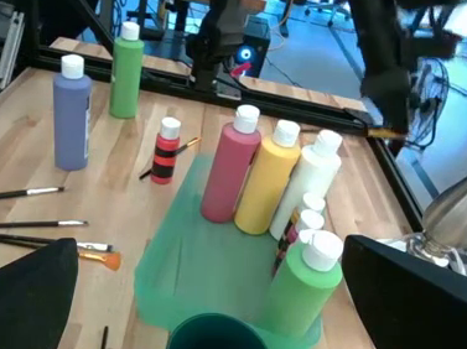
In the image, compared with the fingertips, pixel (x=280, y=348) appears lower.
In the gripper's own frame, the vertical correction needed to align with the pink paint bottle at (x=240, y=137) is 5.6 centimeters down.
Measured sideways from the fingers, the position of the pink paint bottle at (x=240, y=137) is 5.8 centimeters to the right.
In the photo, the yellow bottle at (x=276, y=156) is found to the right of the gripper.
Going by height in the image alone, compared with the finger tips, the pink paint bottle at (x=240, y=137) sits higher.
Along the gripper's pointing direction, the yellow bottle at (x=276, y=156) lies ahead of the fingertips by 36.0 centimeters.
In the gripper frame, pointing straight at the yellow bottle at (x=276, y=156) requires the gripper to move down.
